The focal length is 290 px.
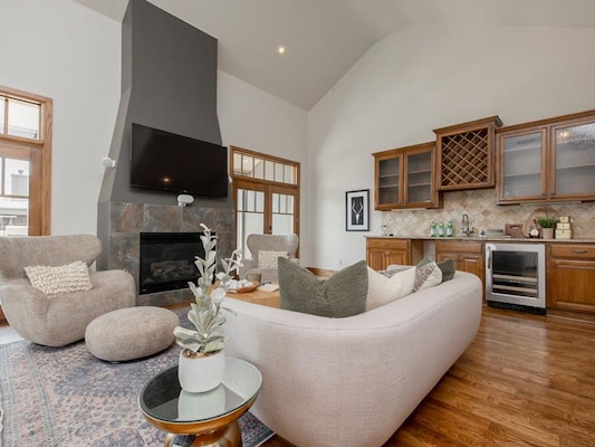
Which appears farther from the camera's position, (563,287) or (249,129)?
(249,129)

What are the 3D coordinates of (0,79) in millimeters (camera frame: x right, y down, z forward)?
(-3191, -1538, 3150)

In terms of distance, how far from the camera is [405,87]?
520 centimetres

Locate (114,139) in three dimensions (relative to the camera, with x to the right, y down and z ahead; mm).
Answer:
(-2374, -1089, 3802)

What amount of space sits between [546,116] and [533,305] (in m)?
2.41

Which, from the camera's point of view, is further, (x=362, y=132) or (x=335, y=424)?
(x=362, y=132)

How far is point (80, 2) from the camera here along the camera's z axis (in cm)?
362

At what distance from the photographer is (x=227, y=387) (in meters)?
1.04

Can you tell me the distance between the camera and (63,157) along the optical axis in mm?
3513

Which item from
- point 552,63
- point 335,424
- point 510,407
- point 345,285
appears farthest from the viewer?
point 552,63

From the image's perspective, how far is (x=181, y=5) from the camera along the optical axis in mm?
3927

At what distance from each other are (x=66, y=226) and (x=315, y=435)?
3.84 m

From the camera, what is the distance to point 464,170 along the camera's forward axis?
414 cm

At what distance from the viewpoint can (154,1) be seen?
12.4 ft

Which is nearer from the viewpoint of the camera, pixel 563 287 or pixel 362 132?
pixel 563 287

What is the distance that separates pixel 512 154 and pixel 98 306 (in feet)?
16.1

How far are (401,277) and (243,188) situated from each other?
4.29 m

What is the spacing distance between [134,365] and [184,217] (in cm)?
236

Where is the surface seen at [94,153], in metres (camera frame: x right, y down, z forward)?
(-2.59, -0.89, 3.74)

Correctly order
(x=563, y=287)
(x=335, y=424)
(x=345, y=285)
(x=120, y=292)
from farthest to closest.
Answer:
(x=563, y=287) > (x=120, y=292) > (x=345, y=285) > (x=335, y=424)

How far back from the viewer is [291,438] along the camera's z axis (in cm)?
113

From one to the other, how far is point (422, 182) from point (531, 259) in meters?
1.80

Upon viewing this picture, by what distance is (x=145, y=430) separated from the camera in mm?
1388
